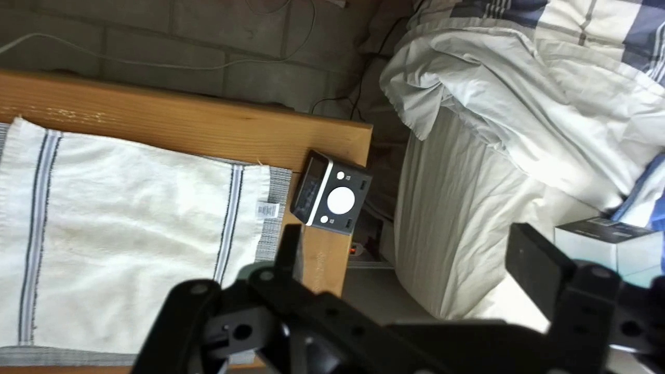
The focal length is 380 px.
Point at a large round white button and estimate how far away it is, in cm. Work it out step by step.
Location: (340, 198)
Edges: (327, 200), (354, 200)
Size in pixels = 354 - 327 = 27 px
True size ~ 4.0 cm
Depth = focal length * true size / size in pixels = 380 * 4.0 / 27 = 56.3 cm
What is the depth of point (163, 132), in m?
0.504
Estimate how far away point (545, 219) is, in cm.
70.4
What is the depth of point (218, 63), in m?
1.087
